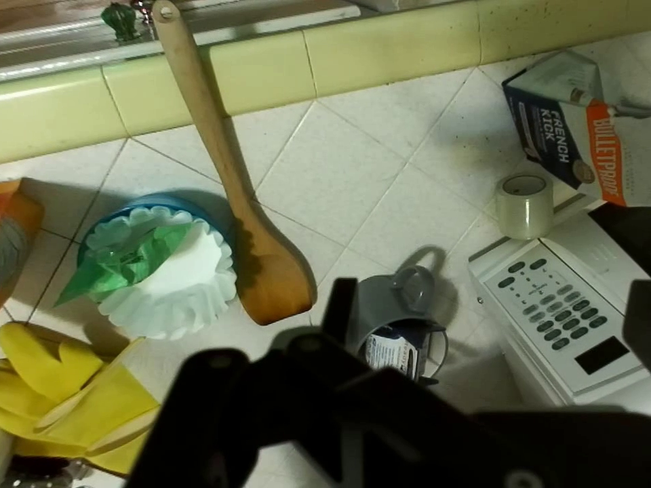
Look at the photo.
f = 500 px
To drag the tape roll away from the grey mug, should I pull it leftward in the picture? no
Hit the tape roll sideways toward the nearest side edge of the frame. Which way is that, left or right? right
